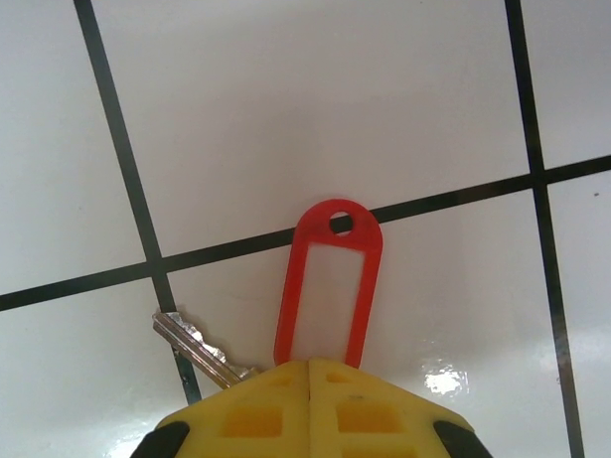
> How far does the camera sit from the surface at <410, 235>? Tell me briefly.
10.0 cm from the camera.
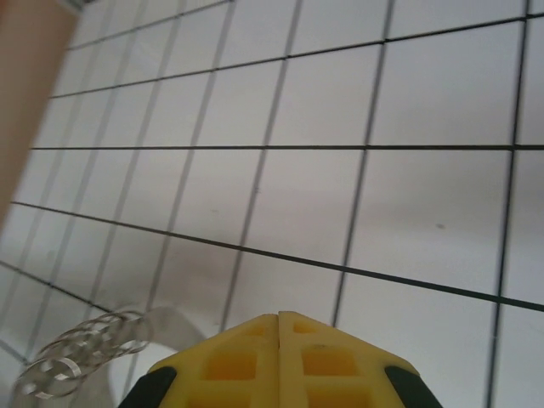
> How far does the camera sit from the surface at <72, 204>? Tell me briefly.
48.0 cm from the camera.
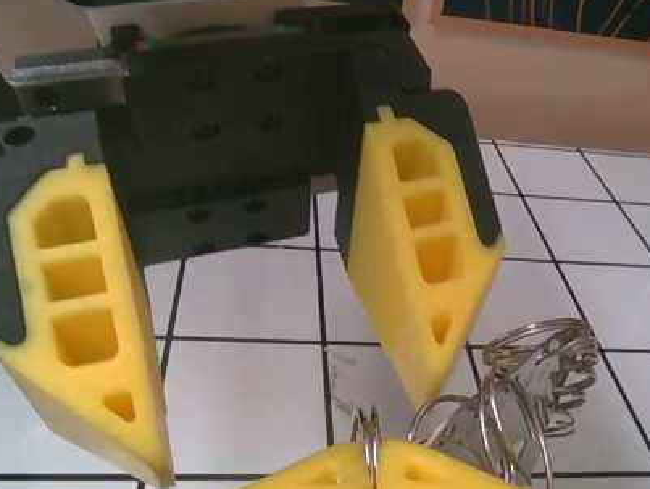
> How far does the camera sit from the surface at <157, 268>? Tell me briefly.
46.5 cm from the camera.
